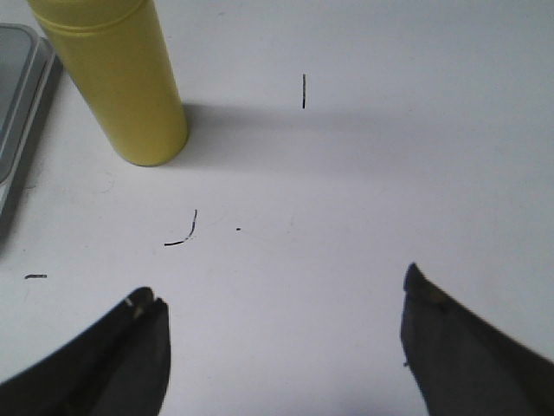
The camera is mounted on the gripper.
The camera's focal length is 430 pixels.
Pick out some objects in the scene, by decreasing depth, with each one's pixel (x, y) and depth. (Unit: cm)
1. gray metal tray: [29, 67]; 34.2 cm
2. yellow cylindrical can: [114, 52]; 23.7 cm

